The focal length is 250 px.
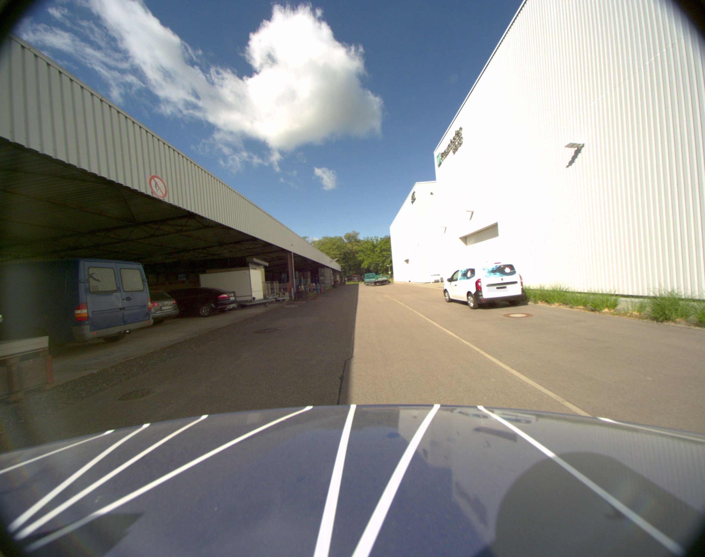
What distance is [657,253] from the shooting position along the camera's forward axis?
7.52 metres

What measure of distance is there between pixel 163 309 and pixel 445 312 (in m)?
11.3

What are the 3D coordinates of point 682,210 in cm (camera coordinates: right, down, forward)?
(912, -196, 687)

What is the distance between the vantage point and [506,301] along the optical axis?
29.2ft

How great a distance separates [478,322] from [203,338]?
8.78 metres

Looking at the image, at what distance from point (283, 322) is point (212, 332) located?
99.5 inches

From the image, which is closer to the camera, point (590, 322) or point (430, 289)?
point (590, 322)

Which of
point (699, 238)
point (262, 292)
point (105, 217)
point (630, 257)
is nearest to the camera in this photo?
point (699, 238)

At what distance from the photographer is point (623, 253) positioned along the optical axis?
27.8ft

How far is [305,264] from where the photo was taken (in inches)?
1967

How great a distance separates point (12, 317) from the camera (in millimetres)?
5452

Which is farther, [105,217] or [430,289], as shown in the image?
[430,289]

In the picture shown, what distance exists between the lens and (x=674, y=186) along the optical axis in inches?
276

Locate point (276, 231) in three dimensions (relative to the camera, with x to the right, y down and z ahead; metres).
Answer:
(-4.99, -3.20, 15.89)

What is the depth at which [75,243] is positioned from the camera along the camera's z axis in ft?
45.8

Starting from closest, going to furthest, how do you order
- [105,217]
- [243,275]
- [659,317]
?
[659,317] → [105,217] → [243,275]

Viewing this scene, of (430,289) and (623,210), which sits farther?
(430,289)

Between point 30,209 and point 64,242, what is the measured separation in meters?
5.83

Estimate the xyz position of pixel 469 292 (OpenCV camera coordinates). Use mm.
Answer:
(4549, 433, 9719)

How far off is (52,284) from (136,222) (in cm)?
851

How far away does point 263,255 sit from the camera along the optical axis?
29.9 meters

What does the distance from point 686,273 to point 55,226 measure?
23207 millimetres

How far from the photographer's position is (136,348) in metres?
6.86
